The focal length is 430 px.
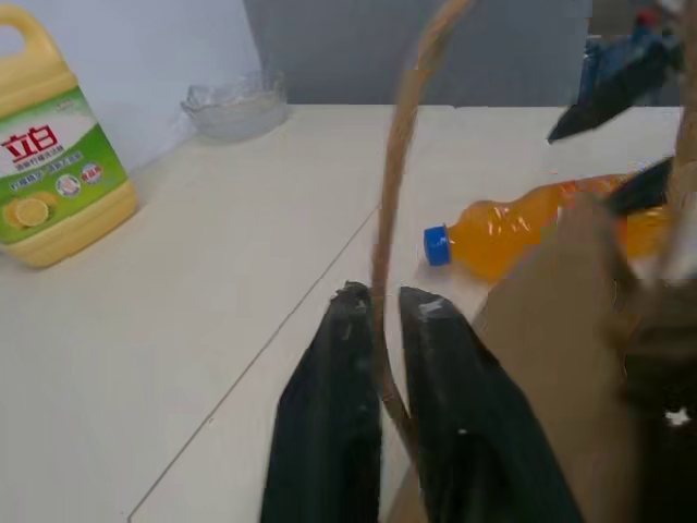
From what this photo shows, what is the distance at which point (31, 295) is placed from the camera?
0.41m

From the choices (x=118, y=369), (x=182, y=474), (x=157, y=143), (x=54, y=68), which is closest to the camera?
(x=182, y=474)

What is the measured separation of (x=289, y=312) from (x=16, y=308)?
276mm

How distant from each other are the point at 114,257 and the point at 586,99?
1.433 ft

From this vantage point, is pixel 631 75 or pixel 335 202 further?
pixel 335 202

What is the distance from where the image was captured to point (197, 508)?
8.66 inches

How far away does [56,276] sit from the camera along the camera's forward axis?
427 millimetres

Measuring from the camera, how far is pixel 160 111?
0.62 m

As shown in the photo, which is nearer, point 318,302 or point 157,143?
point 318,302

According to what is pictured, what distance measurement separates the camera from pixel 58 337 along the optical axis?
35.1 cm

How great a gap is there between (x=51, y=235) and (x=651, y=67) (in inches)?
20.20

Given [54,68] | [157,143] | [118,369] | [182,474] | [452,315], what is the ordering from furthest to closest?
[157,143]
[54,68]
[118,369]
[182,474]
[452,315]

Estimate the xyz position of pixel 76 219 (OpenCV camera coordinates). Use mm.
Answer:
(-281, -43, 437)

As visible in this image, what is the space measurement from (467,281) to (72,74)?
1.368 feet

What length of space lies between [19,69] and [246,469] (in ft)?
1.31

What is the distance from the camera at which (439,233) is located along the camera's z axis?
11.71 inches

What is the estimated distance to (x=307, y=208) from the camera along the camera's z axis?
437mm

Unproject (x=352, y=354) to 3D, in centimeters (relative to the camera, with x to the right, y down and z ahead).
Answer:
(0.1, 1.5, 6.9)

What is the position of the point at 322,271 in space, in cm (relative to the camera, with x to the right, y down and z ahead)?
(-2.1, 0.9, 35.2)

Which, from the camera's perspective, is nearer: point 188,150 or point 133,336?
point 133,336

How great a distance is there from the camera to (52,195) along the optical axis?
0.41 m

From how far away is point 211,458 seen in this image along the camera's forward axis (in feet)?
0.79

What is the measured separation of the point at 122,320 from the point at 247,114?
362 millimetres
